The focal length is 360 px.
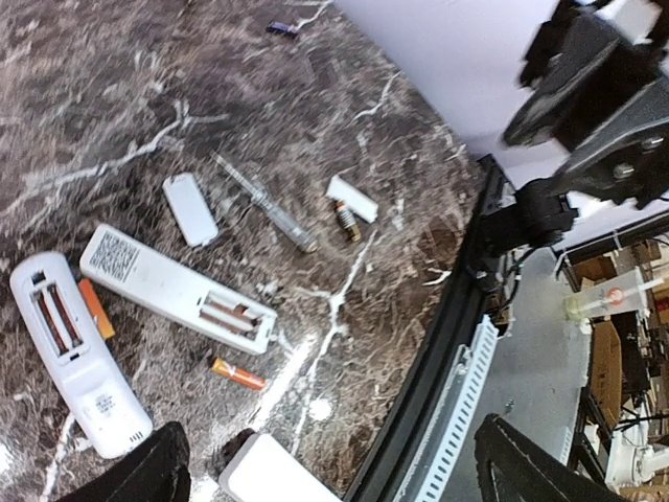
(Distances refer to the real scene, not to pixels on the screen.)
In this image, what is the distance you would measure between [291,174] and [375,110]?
0.193m

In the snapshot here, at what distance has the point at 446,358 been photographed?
0.392m

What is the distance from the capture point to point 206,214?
28.0 centimetres

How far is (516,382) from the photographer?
460 millimetres

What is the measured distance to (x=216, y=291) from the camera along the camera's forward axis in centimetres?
25.0

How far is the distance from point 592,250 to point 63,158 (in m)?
0.876

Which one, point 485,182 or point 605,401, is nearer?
point 485,182

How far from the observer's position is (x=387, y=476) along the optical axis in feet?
0.983

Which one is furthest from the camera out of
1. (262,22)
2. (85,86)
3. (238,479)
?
(262,22)

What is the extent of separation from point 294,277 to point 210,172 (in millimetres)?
119

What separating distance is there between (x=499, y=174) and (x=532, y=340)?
1.047ft

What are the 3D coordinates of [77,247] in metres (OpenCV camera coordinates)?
(-0.179, -0.004, 0.217)

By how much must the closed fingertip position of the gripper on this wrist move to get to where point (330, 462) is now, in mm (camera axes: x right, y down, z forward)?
(2, 128, 182)

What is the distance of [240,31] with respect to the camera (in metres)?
0.370

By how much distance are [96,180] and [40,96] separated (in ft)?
0.340

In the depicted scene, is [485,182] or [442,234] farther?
[485,182]

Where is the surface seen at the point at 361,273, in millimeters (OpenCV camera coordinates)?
(36, 21, 358)

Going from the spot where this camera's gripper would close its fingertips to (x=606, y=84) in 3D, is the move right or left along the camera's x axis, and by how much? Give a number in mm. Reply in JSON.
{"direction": "right", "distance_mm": 109}

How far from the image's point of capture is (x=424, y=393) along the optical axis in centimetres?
35.7

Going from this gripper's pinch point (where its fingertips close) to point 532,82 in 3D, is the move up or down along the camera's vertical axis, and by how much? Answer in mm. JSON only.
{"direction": "up", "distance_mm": 148}

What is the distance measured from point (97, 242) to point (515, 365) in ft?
1.780

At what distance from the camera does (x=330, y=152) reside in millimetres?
387

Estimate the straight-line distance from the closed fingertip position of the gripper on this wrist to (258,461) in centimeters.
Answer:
17.8

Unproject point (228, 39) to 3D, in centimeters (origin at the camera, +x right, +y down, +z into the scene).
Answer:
(-11.3, -24.7, 35.6)

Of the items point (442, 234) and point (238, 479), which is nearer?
point (238, 479)

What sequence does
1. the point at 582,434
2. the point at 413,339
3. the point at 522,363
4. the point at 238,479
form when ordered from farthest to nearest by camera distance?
the point at 582,434, the point at 522,363, the point at 413,339, the point at 238,479

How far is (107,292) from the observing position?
222 mm
